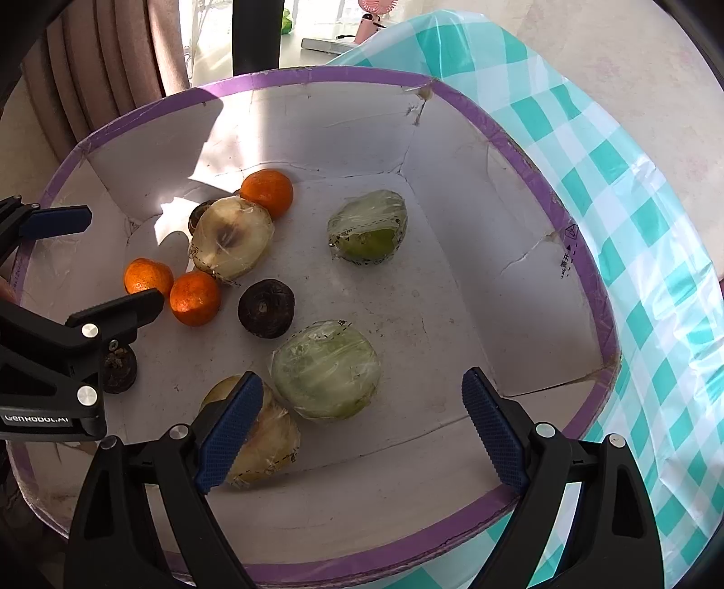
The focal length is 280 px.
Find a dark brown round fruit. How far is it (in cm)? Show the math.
Pixel: (267, 301)
Opposite edges: (266, 279), (266, 338)
Apparent size = 338 − 279 = 59 px
Real size ≈ 4.0 cm
Depth = focal length × real size ÷ apparent size = 280 × 4.0 ÷ 59 = 19.0 cm
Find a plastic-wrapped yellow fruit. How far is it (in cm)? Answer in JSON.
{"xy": [270, 448], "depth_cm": 13.4}
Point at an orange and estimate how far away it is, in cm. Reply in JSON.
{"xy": [194, 293], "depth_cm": 16.1}
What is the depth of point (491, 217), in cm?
18.5
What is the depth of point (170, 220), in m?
0.21
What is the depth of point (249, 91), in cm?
15.3
